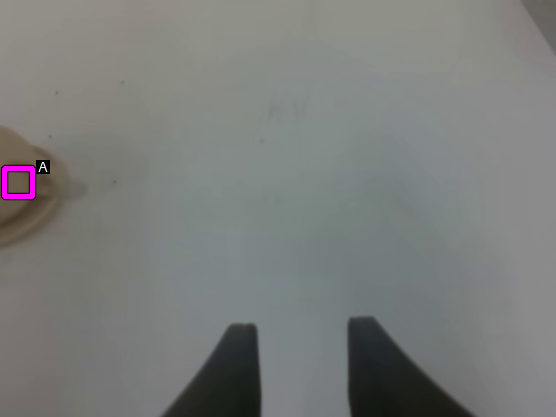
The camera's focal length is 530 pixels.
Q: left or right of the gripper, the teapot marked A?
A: Left.
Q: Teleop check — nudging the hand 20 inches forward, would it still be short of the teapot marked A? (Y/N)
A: N.
